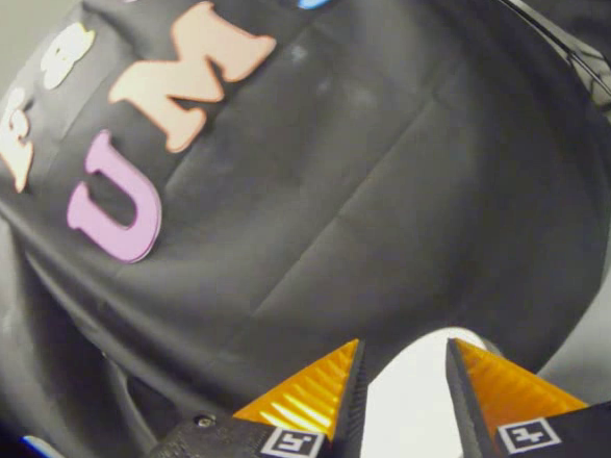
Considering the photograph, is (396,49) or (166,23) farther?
(166,23)

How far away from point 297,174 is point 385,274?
28.3 centimetres

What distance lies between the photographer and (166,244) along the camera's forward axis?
29.11 inches

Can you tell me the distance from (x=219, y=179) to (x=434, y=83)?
1.636ft

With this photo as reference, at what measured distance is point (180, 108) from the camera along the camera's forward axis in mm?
693

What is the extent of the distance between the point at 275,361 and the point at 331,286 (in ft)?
0.853

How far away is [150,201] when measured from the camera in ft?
2.422

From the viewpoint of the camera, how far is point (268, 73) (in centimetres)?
64.8

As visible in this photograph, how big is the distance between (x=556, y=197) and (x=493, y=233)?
17.7 centimetres

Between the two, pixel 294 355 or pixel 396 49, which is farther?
pixel 294 355

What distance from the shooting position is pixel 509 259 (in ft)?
1.931

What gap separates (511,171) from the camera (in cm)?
56.7

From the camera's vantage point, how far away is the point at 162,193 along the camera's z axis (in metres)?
0.729

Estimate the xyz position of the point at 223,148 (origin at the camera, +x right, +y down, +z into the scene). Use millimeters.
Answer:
(-183, -186, 682)

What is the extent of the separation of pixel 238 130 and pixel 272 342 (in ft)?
1.710

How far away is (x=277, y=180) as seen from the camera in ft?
2.187

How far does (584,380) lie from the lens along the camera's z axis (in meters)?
0.347

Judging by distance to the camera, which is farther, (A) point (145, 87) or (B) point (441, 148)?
(A) point (145, 87)

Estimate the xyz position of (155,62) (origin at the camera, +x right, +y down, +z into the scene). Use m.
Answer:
(-0.427, -0.447, 0.696)

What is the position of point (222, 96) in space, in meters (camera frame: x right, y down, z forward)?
(-0.202, -0.317, 0.670)

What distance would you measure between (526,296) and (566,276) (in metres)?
0.111
